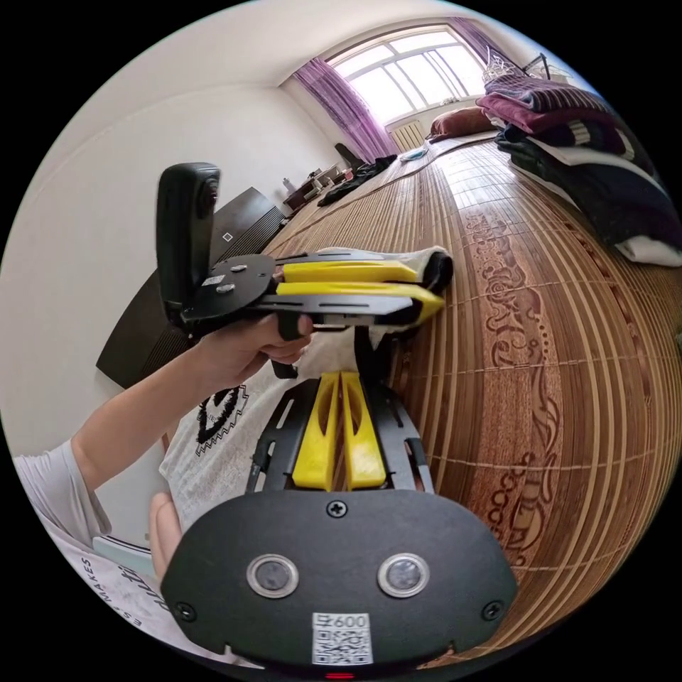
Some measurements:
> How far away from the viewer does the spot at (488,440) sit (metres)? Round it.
From where the picture was taken, the spot at (488,440) is about 0.11 metres away.
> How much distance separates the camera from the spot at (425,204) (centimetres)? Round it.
The estimated depth of the spot at (425,204) from the camera is 35 centimetres.
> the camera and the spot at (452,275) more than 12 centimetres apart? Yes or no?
yes
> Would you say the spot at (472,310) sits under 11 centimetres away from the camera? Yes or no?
no
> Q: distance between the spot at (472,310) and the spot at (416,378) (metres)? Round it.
The direct distance between the spot at (472,310) and the spot at (416,378) works out to 0.09 metres.
